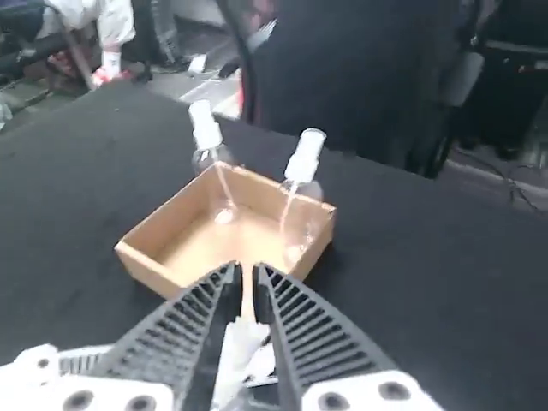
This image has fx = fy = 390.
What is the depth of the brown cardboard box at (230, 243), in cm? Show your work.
True size ≈ 16.1 cm
Edge pixels: (154, 211), (305, 276)
Apparent size = sqrt((305 - 154)^2 + (276 - 211)^2) = 164 px
Distance = focal length * true size / apparent size = 390 * 16.1 / 164 = 38.3 cm
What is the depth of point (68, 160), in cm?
51.5
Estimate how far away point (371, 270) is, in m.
0.370
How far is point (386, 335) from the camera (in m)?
0.327
